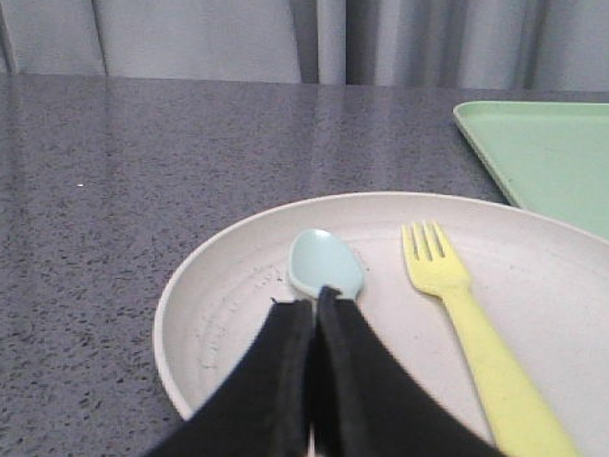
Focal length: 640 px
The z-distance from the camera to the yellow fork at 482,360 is 0.239 m.
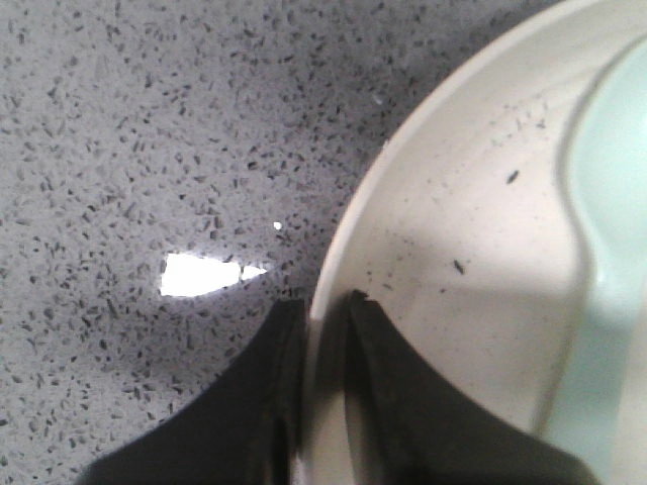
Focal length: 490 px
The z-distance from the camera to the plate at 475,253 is 0.135 m.
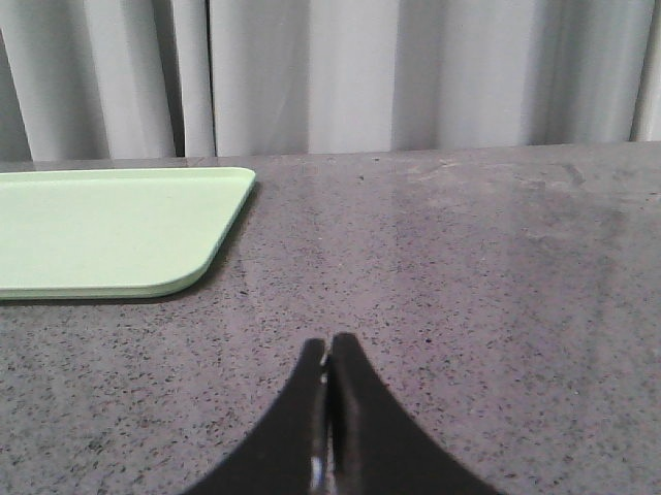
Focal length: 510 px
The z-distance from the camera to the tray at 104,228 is 0.438 m.
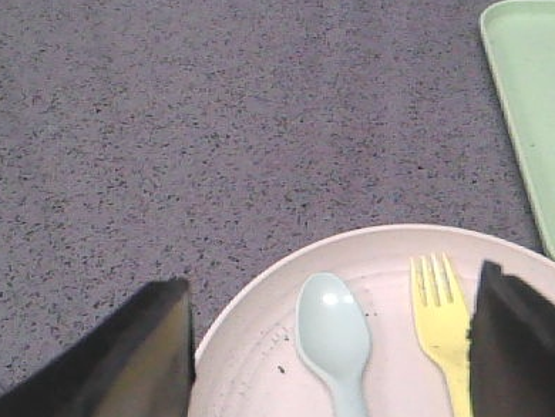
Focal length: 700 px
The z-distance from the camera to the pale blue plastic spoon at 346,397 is 0.300 m.
